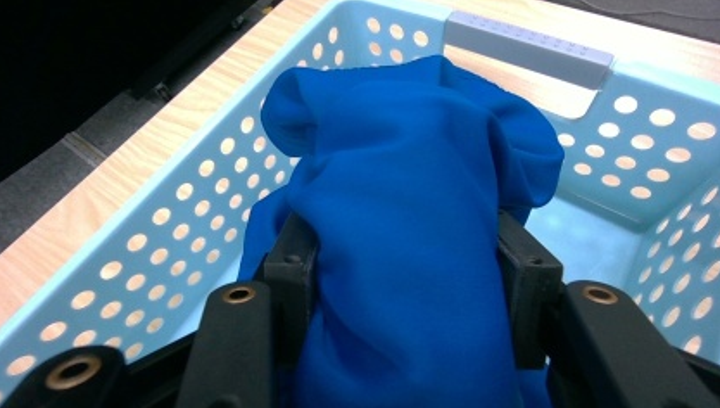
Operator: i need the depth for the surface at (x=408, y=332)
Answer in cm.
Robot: Approximately 6 centimetres
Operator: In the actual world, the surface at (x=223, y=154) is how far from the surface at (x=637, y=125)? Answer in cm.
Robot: Approximately 19 centimetres
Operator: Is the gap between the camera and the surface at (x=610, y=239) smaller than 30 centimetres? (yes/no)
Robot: Yes
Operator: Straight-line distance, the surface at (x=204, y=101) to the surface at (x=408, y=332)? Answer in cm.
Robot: Approximately 29 centimetres
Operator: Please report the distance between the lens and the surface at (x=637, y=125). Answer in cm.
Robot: Approximately 17 centimetres
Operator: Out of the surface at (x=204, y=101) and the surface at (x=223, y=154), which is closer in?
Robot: The surface at (x=223, y=154)
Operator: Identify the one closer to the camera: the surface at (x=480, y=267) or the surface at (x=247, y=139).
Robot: The surface at (x=480, y=267)
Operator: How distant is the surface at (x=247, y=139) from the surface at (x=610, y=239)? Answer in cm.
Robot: Approximately 20 centimetres
